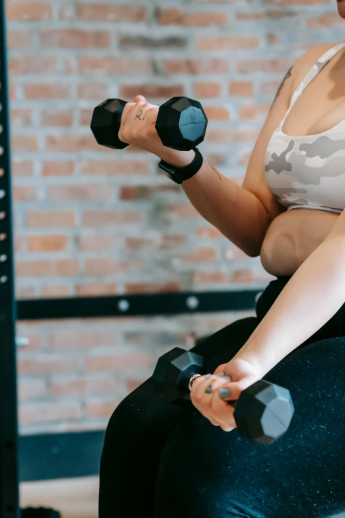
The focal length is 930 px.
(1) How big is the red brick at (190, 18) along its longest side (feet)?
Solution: 0.6
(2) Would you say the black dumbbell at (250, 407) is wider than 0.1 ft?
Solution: Yep.
